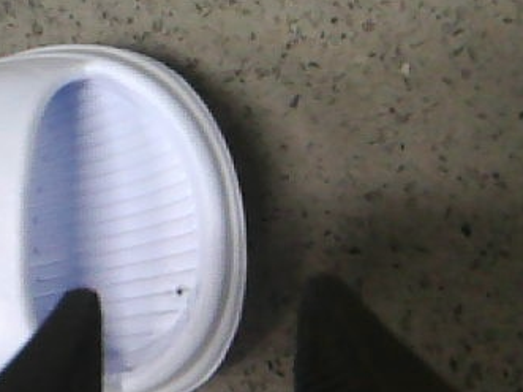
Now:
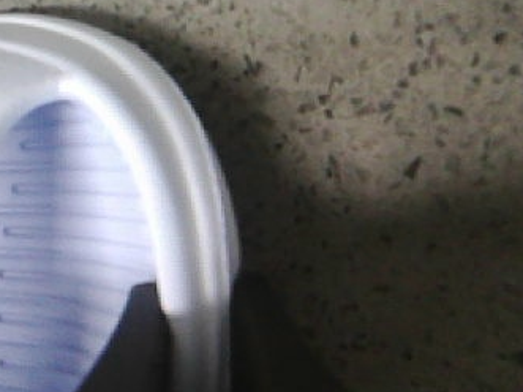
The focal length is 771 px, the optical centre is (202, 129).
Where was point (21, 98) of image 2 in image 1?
[48, 78]
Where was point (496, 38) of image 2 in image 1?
[334, 22]
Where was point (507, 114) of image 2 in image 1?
[346, 61]
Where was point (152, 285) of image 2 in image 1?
moved
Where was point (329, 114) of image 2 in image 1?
[243, 82]
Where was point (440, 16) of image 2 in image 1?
[302, 15]
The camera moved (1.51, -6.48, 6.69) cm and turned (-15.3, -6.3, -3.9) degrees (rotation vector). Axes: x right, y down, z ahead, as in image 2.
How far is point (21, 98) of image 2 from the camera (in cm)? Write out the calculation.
Match in image 1: (48, 78)
Lens distortion: small
Corrected for the turn = (48, 78) rotated by (15.3, 6.3, 3.9) degrees = (140, -143)
Shift in y = -143 - 98 = -241 px
Pixels from centre = -143 - 129 = -272 px
Depth = (focal length · move down - pixels from centre · move ahead) / shift = (771 · (-6.48) - (-272) · 6.69) / (-241) = (-4996.08 - (-1819.68)) / (-241) = -3176.4 / (-241) = 13.2 cm
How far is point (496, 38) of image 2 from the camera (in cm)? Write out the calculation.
Match in image 1: (334, 22)
Lens distortion: small
Corrected for the turn = (334, 22) rotated by (15.3, 6.3, 3.9) degrees = (453, -194)
Shift in y = -194 - 38 = -232 px
Pixels from centre = -194 - 129 = -323 px
Depth = (focal length · move down - pixels from centre · move ahead) / shift = (771 · (-6.48) - (-323) · 6.69) / (-232) = (-4996.08 - (-2160.87)) / (-232) = -2835.21 / (-232) = 12.2 cm
